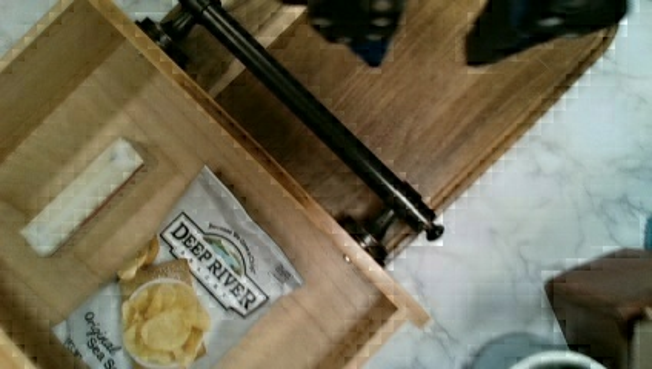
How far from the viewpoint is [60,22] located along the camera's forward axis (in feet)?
1.154

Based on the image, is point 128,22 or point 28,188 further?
point 28,188

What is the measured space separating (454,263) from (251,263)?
0.617ft

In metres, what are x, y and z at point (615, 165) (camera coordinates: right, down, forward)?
(0.263, -0.013, 0.444)

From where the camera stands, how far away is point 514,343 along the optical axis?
434 millimetres

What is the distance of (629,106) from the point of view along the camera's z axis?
17.59 inches

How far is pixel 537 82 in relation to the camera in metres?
0.438

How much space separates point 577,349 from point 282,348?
258 millimetres

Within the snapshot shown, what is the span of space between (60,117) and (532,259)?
1.470ft

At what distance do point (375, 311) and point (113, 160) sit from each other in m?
0.247

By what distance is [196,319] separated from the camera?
37.1cm

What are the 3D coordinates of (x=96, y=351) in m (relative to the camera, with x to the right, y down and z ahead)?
(-0.188, 0.136, 0.377)

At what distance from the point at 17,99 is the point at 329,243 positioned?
0.917ft

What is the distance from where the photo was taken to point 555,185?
1.457 feet

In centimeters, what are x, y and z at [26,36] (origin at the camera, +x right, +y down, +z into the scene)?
(-22.2, -10.4, 34.4)

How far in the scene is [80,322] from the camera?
0.386 meters

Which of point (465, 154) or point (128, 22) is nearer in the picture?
point (128, 22)

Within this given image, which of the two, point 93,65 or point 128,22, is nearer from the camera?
point 128,22

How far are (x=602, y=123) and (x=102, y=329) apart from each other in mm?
473

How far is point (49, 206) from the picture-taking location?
38.8cm

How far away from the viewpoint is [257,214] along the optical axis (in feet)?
1.370
